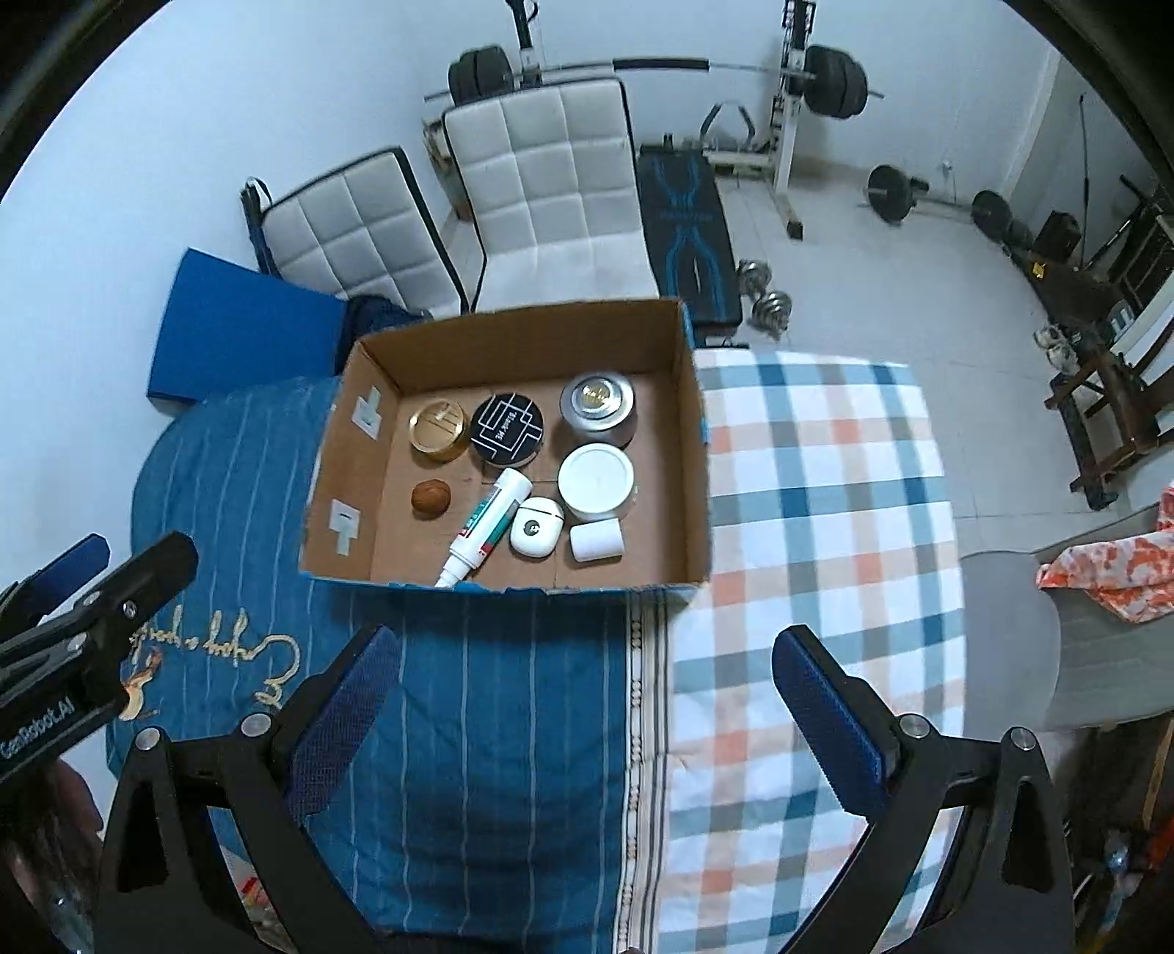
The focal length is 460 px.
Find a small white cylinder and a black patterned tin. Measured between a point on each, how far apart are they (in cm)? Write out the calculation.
Small white cylinder: pixel (596, 542), depth ≈ 42.3 cm
Black patterned tin: pixel (508, 428), depth ≈ 47.9 cm
Offset across the image ≈ 14.6 cm
Depth offset = 47.9 - 42.3 = 5.6 cm
Straight-line distance = sqrt(offset across the image^2 + depth offset^2) = sqrt(14.6^2 + 5.6^2) = 15.6 cm
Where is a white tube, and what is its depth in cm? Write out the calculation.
Location: (486, 536)
Edge pixels: (443, 588), (522, 474)
Span in pixels = sqrt((522 - 443)^2 + (588 - 474)^2) = 139 px
Physical span ≈ 13.8 cm
Distance from the camera = focal length * physical span / span in pixels = 460 * 13.8 / 139 = 45.7 cm
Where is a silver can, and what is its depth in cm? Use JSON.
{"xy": [596, 408], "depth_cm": 43.5}
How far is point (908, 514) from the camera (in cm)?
40.7
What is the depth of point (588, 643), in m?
0.414
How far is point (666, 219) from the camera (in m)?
1.311
